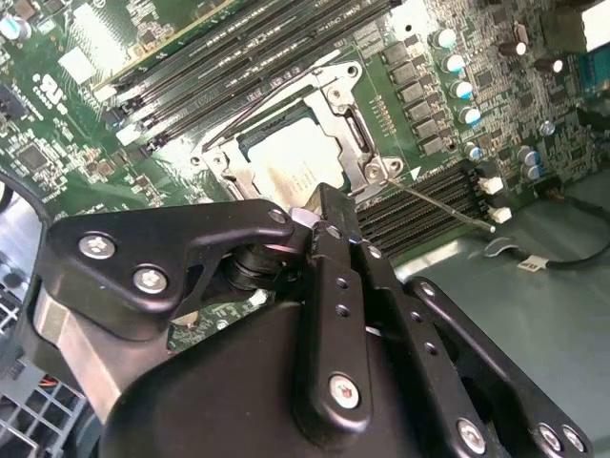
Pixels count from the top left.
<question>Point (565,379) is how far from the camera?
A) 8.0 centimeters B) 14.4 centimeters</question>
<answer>B</answer>
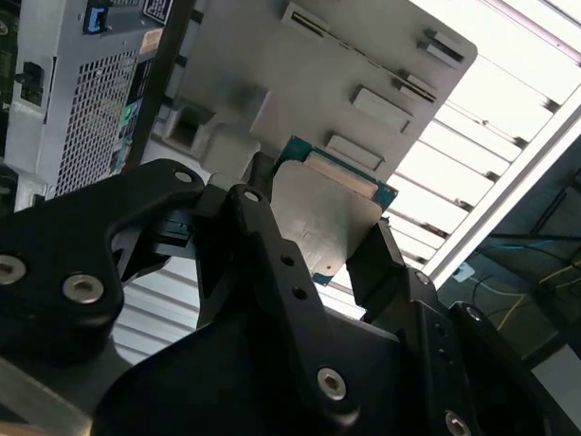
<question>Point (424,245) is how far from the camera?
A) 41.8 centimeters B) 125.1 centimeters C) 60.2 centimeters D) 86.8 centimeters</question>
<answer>A</answer>
